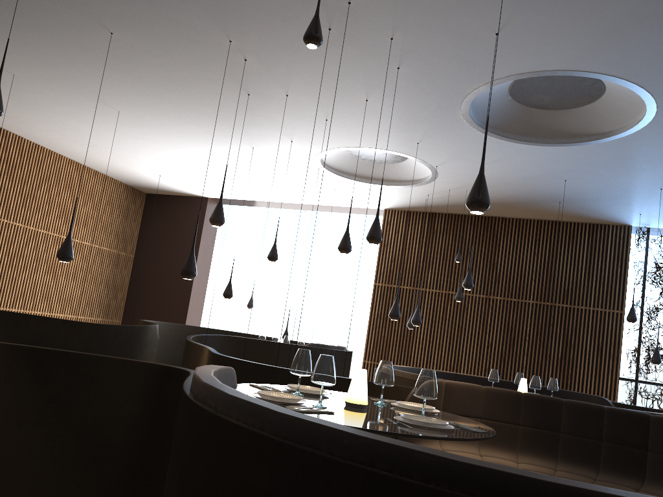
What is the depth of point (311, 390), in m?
3.930
